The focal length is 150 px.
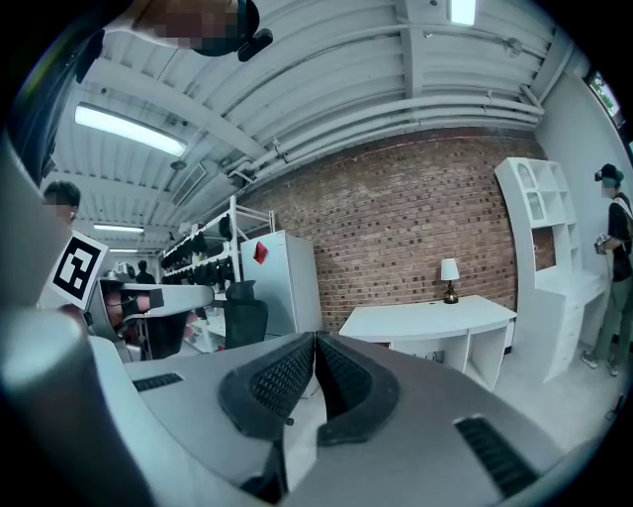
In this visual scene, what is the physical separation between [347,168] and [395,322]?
5.154 feet

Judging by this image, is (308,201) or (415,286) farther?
(308,201)

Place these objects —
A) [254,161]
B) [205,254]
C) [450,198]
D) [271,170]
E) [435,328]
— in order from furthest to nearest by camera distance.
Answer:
[205,254], [271,170], [254,161], [450,198], [435,328]

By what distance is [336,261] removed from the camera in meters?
1.551

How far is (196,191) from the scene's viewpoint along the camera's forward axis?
186.0cm

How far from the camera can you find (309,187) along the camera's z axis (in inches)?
67.20

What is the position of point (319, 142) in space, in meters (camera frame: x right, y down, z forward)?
(0.022, -1.191, 1.369)

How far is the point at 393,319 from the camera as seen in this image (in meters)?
1.011

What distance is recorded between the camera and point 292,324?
3.466 ft

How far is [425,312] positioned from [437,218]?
85.9 centimetres

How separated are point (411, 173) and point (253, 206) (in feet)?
6.849

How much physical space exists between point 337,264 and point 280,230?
0.864m

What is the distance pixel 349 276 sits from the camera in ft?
4.895

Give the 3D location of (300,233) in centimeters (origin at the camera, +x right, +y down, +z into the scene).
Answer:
(-20.9, -24.4, 174.0)

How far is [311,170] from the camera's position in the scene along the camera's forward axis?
170.4cm

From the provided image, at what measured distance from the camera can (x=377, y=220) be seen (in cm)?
139.3

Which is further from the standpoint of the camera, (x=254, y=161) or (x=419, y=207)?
(x=254, y=161)

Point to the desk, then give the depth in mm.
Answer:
(430,320), 839 mm
